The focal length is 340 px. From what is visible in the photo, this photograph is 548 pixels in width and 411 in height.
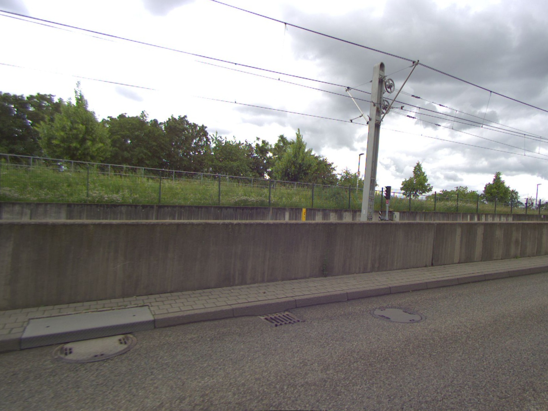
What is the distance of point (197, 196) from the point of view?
15.0 metres

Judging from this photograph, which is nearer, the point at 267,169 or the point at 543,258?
the point at 543,258

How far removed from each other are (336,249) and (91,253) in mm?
4169

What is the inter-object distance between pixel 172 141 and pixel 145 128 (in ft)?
20.3

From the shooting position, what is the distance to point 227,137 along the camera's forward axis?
156 ft

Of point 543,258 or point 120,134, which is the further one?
point 120,134

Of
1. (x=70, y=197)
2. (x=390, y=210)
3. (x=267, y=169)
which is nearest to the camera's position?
(x=70, y=197)

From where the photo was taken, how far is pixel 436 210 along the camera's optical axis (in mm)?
21771

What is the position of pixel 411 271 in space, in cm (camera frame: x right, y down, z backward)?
(291, 133, -696)

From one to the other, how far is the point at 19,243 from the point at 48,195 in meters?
9.37

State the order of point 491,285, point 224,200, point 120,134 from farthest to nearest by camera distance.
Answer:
point 120,134 > point 224,200 > point 491,285

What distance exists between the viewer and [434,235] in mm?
8071

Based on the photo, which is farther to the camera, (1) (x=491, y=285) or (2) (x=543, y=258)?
(2) (x=543, y=258)

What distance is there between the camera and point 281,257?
608 centimetres

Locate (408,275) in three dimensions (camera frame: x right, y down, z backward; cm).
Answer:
(268, 133, -656)

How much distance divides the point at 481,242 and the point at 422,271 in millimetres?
3252

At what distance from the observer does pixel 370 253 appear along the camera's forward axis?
705cm

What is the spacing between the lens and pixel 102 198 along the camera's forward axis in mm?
13067

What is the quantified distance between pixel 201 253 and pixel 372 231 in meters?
3.66

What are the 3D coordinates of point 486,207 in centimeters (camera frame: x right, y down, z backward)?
(1723, 13, -2638)

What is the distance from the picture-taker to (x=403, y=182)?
33.7 m

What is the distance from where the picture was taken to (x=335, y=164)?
208ft

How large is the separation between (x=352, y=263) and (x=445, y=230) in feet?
10.0
